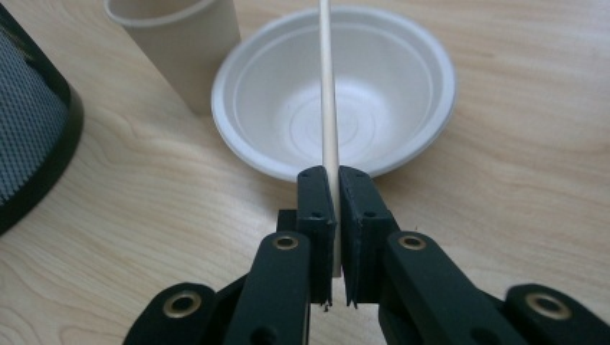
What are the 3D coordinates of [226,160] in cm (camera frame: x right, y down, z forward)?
(-5.3, -0.8, 21.4)

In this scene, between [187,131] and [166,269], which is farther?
[187,131]

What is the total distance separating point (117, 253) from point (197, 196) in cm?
5.8

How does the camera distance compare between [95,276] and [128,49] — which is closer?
[95,276]

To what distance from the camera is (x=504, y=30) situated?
246 mm

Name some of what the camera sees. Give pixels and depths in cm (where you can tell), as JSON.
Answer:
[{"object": "wooden stick", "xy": [327, 79]}, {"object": "white bowl", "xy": [402, 86], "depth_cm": 20.2}]

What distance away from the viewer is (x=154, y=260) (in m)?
0.185

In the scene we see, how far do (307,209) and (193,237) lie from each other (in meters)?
0.131

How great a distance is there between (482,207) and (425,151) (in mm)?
47

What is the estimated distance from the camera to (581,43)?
22.9 cm

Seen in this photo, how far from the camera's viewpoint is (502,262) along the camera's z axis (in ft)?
0.530

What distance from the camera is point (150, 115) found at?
245mm

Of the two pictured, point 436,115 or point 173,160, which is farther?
point 173,160

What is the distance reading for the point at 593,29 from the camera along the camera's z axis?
234 millimetres

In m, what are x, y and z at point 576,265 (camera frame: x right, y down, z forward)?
(0.137, 0.047, 0.157)

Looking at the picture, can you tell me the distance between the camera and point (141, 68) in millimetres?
277

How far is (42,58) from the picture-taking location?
24.1 cm

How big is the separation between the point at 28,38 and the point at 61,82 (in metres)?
0.035
